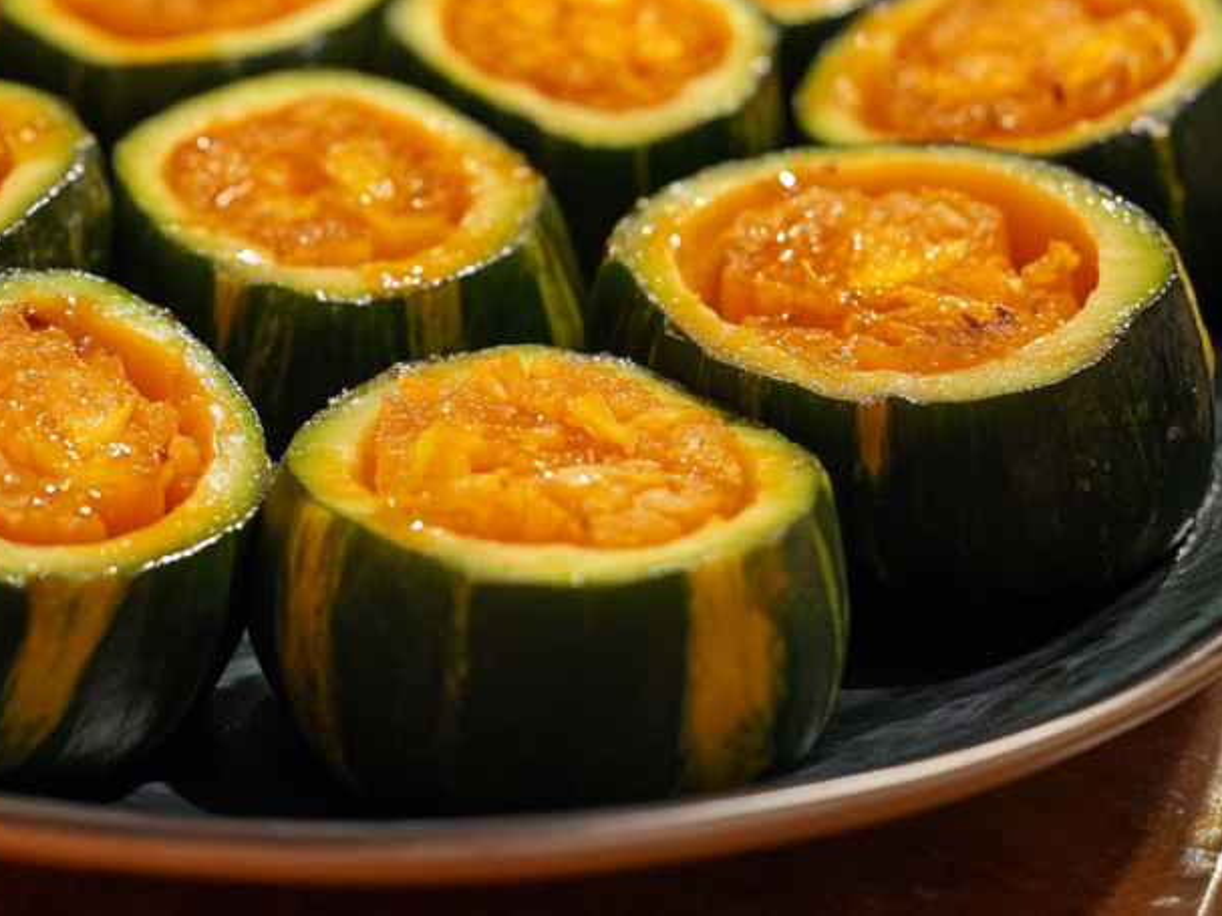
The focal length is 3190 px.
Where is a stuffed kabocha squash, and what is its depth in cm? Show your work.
Position in the image: (935, 355)
Edge pixels: (633, 214), (1208, 480)
Apparent size = sqrt((1208 - 633)^2 + (480 - 214)^2) = 634 px
Real size ≈ 9.5 cm
Depth = focal length * real size / apparent size = 3190 * 9.5 / 634 = 47.8 cm
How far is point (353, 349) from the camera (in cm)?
49.8
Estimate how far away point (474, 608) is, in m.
0.430
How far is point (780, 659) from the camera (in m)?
0.436
